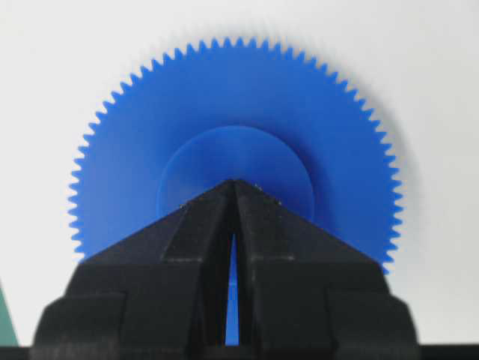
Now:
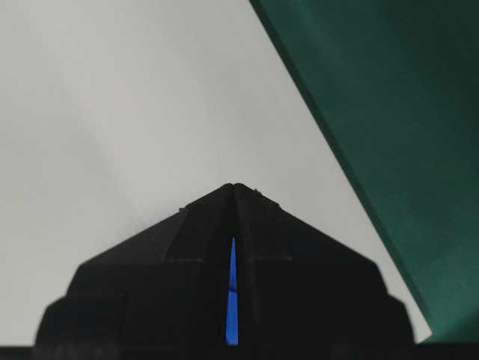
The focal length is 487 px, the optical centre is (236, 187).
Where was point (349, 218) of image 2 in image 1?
out of view
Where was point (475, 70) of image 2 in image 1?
out of view
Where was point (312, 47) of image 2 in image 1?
out of view
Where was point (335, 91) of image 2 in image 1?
out of view
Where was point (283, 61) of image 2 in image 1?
out of view
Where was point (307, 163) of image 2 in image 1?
out of view
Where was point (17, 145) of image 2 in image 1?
hidden
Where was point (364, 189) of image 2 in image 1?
out of view
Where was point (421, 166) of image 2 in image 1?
out of view
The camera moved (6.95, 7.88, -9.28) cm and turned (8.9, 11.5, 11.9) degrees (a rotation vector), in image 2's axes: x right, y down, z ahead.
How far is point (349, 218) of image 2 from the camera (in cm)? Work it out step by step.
Match in image 1: out of view, so can't triangulate
Depth by eye: about 30.1 cm
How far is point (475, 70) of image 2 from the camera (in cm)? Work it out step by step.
Match in image 1: out of view, so can't triangulate
Depth by eye: about 28.4 cm
